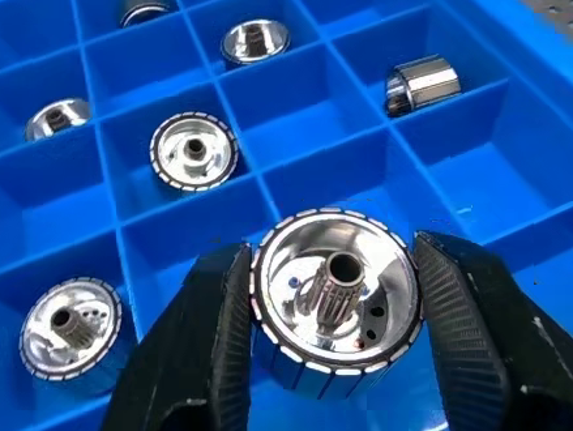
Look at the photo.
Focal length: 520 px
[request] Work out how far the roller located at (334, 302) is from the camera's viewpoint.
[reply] 10.2 cm
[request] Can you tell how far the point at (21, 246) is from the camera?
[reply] 21.4 cm
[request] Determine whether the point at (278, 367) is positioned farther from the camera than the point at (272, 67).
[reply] No
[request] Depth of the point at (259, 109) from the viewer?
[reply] 23.7 cm
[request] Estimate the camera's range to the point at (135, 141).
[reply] 22.1 cm
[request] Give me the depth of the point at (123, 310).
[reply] 17.8 cm
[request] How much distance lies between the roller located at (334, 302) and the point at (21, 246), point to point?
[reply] 16.4 cm
